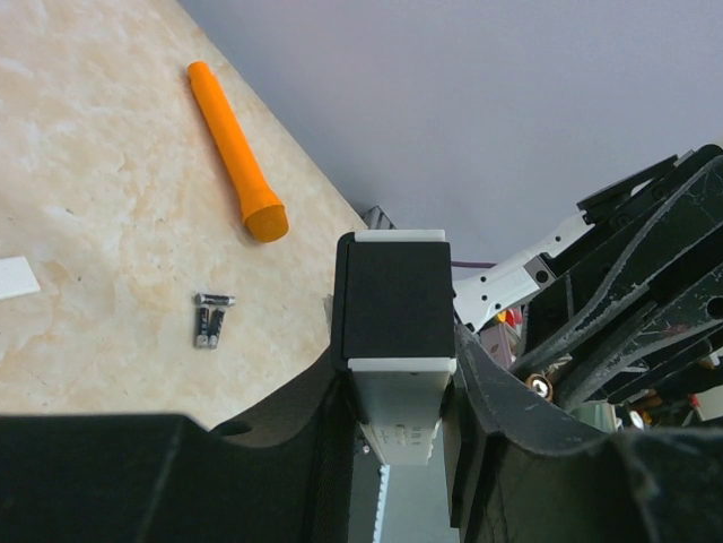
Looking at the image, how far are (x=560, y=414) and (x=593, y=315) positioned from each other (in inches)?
3.99

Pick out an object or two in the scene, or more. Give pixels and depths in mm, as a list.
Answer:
- orange stick (236, 148): 580 mm

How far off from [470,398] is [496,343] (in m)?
0.724

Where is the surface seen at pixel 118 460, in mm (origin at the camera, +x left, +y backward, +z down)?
(15, -33, 12)

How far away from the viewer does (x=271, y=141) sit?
2.297 ft

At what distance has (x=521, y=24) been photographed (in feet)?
2.129

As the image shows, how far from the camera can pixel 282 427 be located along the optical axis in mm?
76

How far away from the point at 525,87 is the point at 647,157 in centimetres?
23.1

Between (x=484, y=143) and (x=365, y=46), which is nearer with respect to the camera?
(x=365, y=46)

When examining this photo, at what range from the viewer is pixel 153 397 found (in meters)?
0.406

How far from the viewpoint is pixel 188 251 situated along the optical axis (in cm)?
50.0

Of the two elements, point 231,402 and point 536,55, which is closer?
point 231,402

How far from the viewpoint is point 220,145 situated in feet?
1.921

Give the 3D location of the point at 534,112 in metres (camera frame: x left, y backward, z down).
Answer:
(-0.264, -0.719, -0.241)

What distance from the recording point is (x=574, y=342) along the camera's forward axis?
0.168 meters

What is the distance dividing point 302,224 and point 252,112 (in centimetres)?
17.3

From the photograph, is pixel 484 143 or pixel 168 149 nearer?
pixel 168 149

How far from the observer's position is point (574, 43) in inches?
25.61
